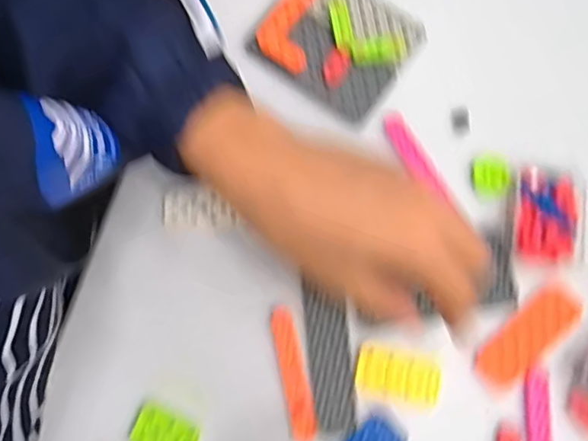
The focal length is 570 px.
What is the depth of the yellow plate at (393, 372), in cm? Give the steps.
Opposite edges: (354, 367), (441, 386)
Real span ~ 5.3 cm
Span in pixels = sqrt((441 - 354)**2 + (386 - 367)**2) = 89 px
Depth = focal length * real span / span in pixels = 570 * 5.3 / 89 = 33.9 cm
